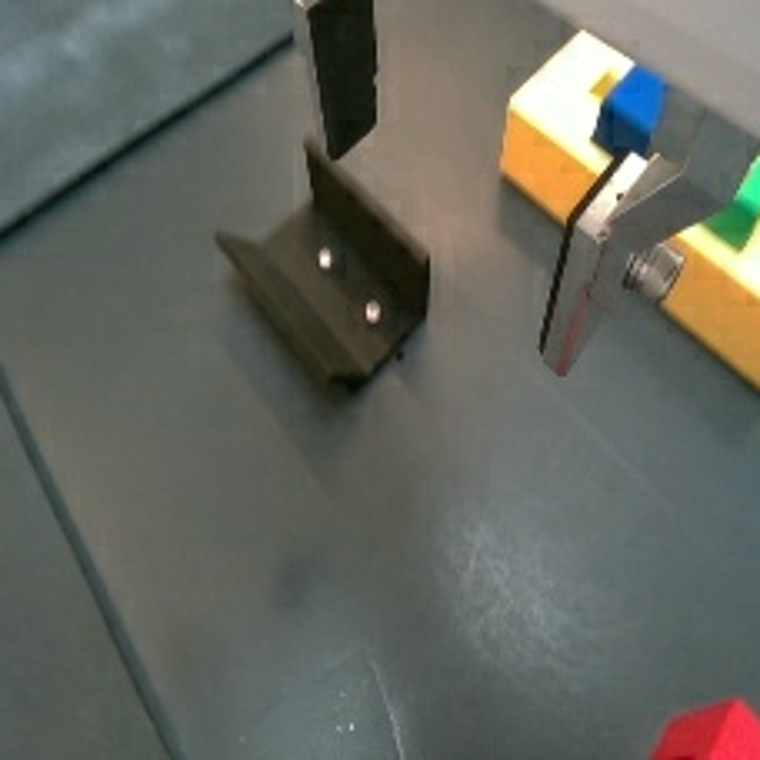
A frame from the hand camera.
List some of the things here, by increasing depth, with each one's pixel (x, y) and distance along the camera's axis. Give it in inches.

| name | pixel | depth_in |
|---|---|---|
| blue block | [631, 111] | 13.1 |
| black metal bracket | [341, 281] | 14.5 |
| yellow block | [551, 155] | 14.7 |

